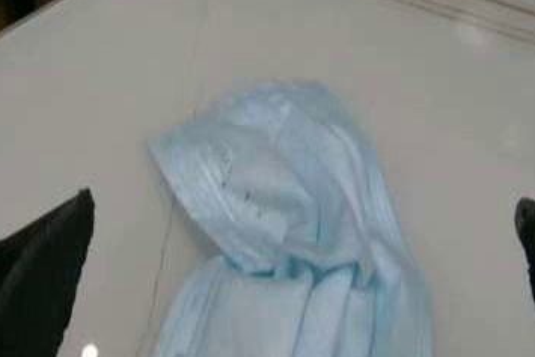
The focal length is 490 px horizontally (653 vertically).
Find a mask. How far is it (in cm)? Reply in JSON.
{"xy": [297, 333], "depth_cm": 17.3}
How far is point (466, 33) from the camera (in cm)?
29.0
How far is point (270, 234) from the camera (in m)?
0.20
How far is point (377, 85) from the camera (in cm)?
25.8
